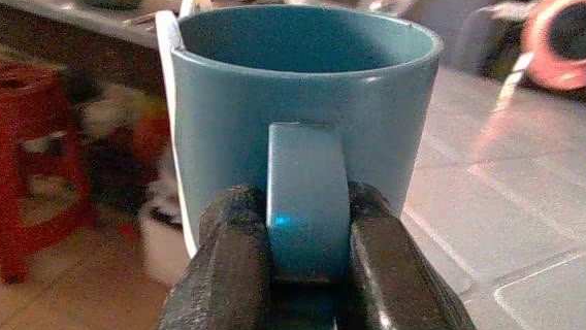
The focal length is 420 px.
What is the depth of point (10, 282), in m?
1.135
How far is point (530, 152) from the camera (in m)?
0.407
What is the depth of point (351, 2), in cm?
80.6
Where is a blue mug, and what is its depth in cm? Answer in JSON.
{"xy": [296, 101], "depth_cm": 8.8}
